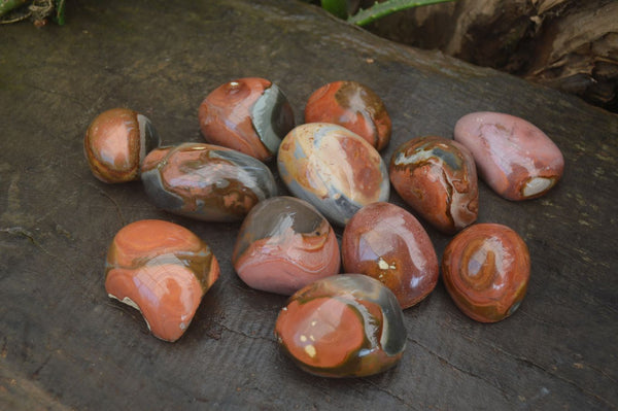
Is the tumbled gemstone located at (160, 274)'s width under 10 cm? yes
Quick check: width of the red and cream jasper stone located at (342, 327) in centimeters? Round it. 4
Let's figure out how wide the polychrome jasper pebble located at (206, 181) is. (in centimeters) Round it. 3
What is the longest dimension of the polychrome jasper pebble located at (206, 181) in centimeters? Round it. 6
